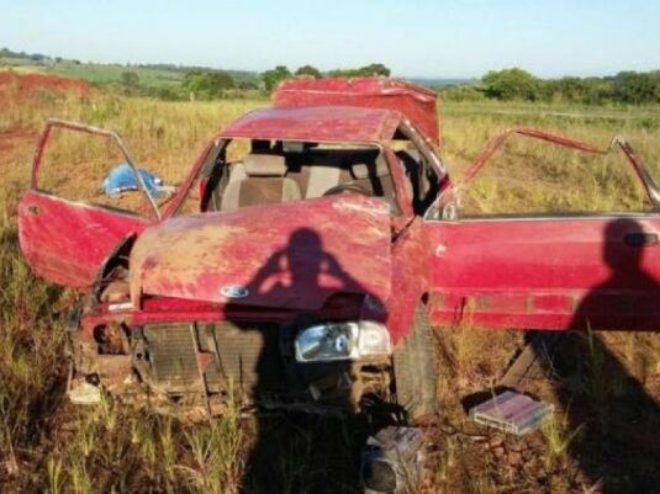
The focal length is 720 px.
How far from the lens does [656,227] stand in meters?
4.01

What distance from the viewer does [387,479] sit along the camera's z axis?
2.87m

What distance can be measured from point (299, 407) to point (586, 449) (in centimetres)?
143

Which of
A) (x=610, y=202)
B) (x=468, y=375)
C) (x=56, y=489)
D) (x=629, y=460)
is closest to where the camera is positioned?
(x=56, y=489)

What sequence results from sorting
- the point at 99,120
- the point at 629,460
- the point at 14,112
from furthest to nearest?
the point at 14,112, the point at 99,120, the point at 629,460

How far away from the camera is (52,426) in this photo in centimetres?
352

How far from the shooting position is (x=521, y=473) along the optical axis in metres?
3.34

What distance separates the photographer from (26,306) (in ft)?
15.5

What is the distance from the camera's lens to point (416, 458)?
3.00m

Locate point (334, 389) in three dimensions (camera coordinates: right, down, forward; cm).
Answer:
(2, 63, 317)

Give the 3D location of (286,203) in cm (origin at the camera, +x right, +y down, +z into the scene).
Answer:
(-24, -24, 399)

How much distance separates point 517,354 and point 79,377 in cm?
276

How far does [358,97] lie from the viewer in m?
6.04

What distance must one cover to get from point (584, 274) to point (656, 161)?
28.8 feet

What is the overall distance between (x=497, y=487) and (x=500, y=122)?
18889mm

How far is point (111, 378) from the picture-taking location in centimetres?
344

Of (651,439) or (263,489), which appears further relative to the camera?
(651,439)

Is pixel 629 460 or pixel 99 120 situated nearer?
pixel 629 460

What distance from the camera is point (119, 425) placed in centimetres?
345

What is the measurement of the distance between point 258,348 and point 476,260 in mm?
1503

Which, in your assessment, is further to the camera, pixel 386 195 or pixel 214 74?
pixel 214 74

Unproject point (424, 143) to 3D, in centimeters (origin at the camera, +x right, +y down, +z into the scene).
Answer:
(65, -71, 501)

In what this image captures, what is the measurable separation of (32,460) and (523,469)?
2.24 m
